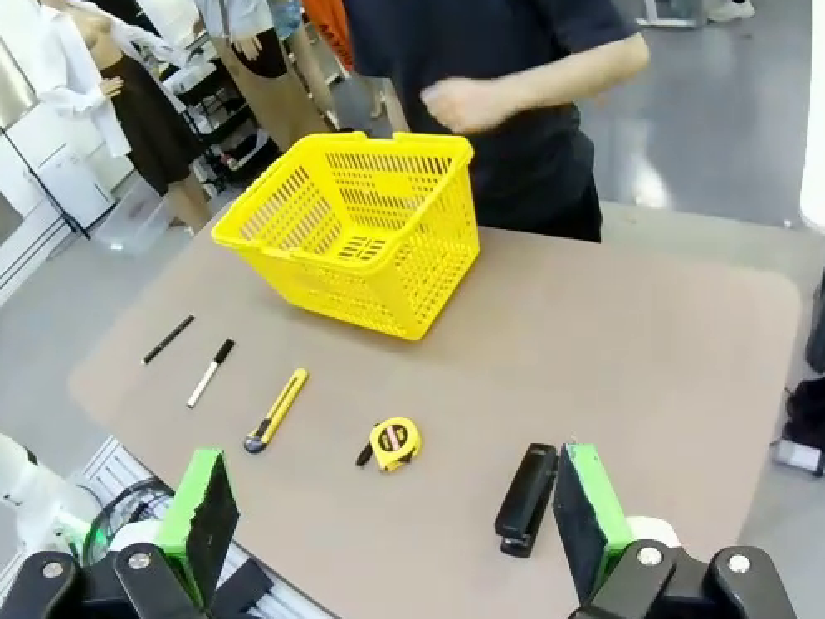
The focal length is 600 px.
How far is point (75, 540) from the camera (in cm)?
92.6
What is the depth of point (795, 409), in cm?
128.1
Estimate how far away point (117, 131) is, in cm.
222.5
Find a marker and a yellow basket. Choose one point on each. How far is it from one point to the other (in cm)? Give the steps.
Marker: pixel (228, 344), depth ~ 98.6 cm
Yellow basket: pixel (357, 224), depth ~ 106.1 cm
Difference in the image plane ~ 29.8 cm
Depth difference = 106.1 - 98.6 = 7.5 cm
Distance = sqrt(difference in the image plane**2 + depth difference**2) = sqrt(29.8**2 + 7.5**2) = 30.7 cm
